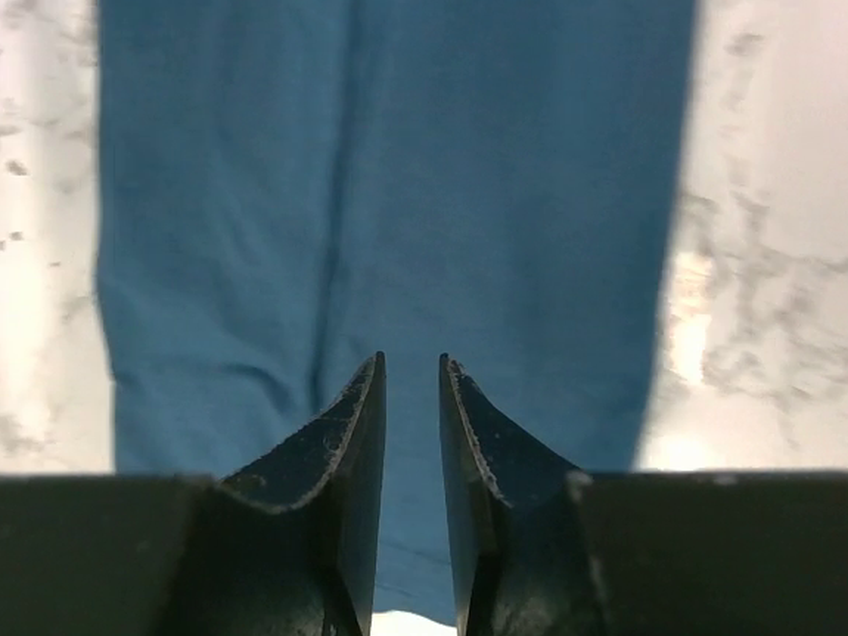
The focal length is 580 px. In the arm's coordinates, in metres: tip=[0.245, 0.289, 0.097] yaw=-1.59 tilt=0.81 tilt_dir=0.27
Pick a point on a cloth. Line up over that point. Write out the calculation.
Cloth: pixel (400, 146)
Going straight down, the gripper lands at: (470, 326)
Offset right in the image ≈ -0.026 m
Offset up in the image ≈ 0.070 m
Image right, in the arm's axes = (cos(yaw), sin(yaw)) = (cos(-1.59), sin(-1.59)) = (-0.019, -1.000)
Image up, in the arm's axes = (-sin(yaw), cos(yaw)) = (1.000, -0.019)
Move = offset right × image right + offset up × image up = -0.026 × (-0.019, -1.000) + 0.070 × (1.000, -0.019) = (0.070, 0.025) m
New position = tip + move = (0.245, 0.289) + (0.070, 0.025) = (0.315, 0.314) m
Length of the move = √(0.070² + 0.025²) = 0.074 m
Lined up before moving (within 0.02 m)? 0.074 ≥ 0.02, so no
